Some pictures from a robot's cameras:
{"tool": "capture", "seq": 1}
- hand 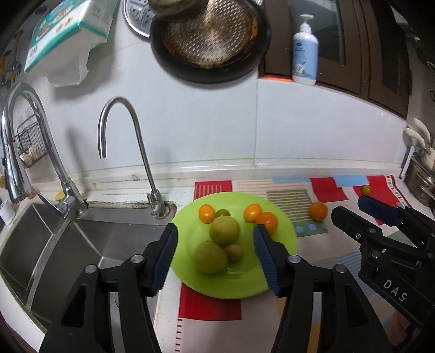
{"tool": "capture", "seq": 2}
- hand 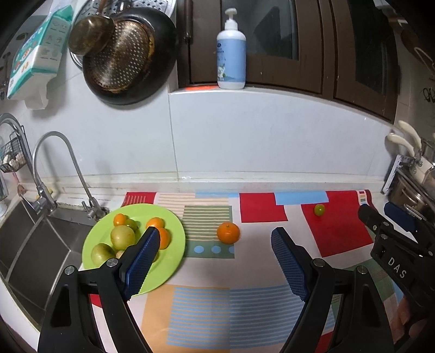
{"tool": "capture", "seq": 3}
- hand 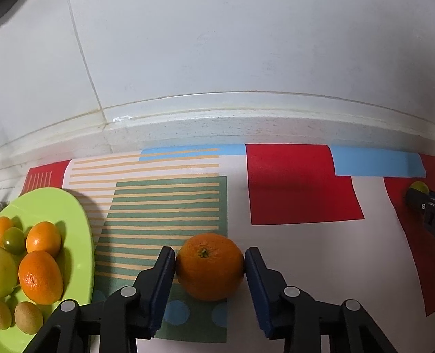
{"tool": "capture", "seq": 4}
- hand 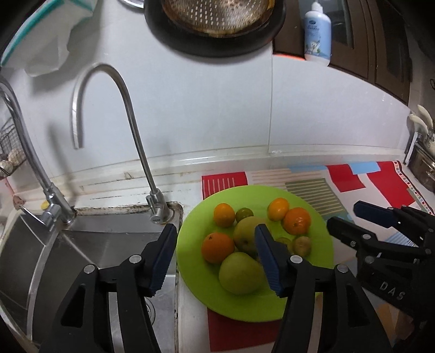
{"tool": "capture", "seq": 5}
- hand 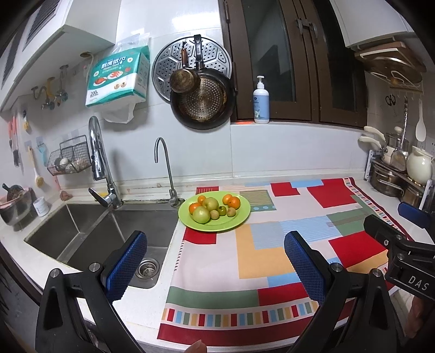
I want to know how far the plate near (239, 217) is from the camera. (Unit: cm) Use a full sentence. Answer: In camera coordinates, the plate near (239, 217) has a depth of 46.0 cm.
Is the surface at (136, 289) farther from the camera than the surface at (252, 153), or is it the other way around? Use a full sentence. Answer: Seen from the camera, of the surface at (136, 289) and the surface at (252, 153) the further one is the surface at (252, 153).
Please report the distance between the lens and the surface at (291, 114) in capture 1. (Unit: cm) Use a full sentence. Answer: The surface at (291, 114) in capture 1 is at a depth of 32.1 cm.
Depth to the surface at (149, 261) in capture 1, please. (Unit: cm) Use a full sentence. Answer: Seen from the camera, the surface at (149, 261) in capture 1 lies at a depth of 7.6 cm.
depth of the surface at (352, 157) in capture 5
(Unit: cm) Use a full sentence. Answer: The distance between the lens and the surface at (352, 157) in capture 5 is 59.8 cm.
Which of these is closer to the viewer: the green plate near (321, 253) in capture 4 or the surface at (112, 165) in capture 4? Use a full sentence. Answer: Looking at the green plate near (321, 253) in capture 4 and the surface at (112, 165) in capture 4, what sits nearer the lens is the green plate near (321, 253) in capture 4.
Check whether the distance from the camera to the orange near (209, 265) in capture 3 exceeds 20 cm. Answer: no
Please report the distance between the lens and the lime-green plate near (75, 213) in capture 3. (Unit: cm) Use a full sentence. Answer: Measured from the camera, the lime-green plate near (75, 213) in capture 3 is 14.8 cm away.
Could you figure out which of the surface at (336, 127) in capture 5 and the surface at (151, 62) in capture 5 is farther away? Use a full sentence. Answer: As for the surface at (336, 127) in capture 5 and the surface at (151, 62) in capture 5, the farther away is the surface at (336, 127) in capture 5.
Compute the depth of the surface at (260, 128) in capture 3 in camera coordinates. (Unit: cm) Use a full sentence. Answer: The surface at (260, 128) in capture 3 has a depth from the camera of 19.6 cm.
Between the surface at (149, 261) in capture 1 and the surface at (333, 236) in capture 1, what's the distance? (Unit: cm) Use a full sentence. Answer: The direct distance between the surface at (149, 261) in capture 1 and the surface at (333, 236) in capture 1 works out to 32.5 cm.
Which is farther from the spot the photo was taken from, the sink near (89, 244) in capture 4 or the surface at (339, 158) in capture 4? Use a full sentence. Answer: Of the sink near (89, 244) in capture 4 and the surface at (339, 158) in capture 4, the camera is farther from the surface at (339, 158) in capture 4.
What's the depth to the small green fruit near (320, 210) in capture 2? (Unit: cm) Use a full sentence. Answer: The depth of the small green fruit near (320, 210) in capture 2 is 33.0 cm.
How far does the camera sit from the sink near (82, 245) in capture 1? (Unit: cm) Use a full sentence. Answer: The picture puts the sink near (82, 245) in capture 1 at a depth of 28.4 cm.
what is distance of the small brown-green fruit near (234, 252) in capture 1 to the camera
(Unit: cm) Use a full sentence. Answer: Seen from the camera, the small brown-green fruit near (234, 252) in capture 1 lies at a depth of 22.8 cm.
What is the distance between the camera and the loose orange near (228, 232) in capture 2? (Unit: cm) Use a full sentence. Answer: The z-distance from the camera to the loose orange near (228, 232) in capture 2 is 28.4 cm.
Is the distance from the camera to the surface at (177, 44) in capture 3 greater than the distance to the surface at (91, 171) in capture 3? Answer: no
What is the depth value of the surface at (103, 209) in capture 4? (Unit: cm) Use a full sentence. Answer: The surface at (103, 209) in capture 4 sits 30.9 cm from the camera.
